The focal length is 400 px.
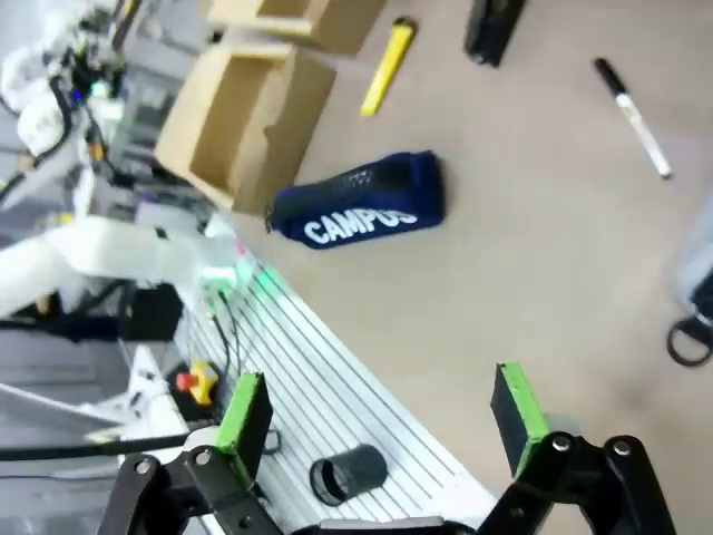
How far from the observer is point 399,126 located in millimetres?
469

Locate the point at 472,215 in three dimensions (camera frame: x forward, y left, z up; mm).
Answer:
(402, -119, 61)

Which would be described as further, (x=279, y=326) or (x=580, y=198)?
(x=279, y=326)

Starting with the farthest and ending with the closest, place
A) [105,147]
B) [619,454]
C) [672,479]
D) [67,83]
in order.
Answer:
1. [105,147]
2. [67,83]
3. [672,479]
4. [619,454]

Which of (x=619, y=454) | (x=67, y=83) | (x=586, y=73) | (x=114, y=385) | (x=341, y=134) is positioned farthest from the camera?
(x=114, y=385)

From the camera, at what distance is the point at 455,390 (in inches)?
15.76

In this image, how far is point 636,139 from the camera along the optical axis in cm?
29.4

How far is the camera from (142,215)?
225.7 cm

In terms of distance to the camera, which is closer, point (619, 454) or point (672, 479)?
point (619, 454)

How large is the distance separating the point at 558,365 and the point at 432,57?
0.377 metres

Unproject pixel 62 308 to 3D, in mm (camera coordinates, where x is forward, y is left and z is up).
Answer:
(2334, 2075, -233)

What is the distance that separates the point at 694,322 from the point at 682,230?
0.079 metres

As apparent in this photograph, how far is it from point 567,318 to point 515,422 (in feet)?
0.851

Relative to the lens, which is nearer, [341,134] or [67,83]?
[341,134]

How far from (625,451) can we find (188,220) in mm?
2715

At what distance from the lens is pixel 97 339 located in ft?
8.451

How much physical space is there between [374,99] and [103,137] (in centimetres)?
212.0

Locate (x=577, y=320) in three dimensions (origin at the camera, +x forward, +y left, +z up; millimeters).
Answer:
(326, -198, -41)

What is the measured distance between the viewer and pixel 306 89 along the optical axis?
0.515 meters

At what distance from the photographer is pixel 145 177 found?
7.057 ft

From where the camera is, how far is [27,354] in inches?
114.72

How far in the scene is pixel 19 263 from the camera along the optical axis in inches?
21.62

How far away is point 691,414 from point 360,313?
1.240ft
